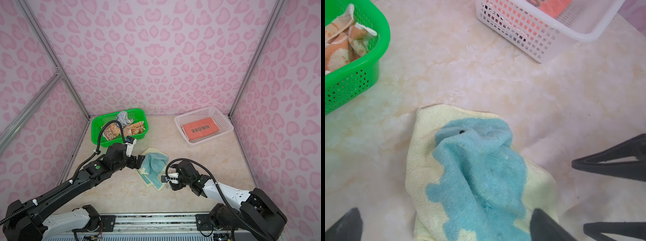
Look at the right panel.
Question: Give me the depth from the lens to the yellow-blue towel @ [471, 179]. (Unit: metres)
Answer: About 0.233 metres.

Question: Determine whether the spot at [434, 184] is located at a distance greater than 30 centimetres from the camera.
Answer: No

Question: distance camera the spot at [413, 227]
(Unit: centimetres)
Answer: Depth: 22.9 centimetres.

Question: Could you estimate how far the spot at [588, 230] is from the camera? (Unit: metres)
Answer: About 0.272 metres from the camera.

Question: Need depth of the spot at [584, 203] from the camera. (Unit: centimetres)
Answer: 32.4 centimetres, roughly.

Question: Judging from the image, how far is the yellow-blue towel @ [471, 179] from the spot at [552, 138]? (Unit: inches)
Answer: They're about 7.4 inches apart.

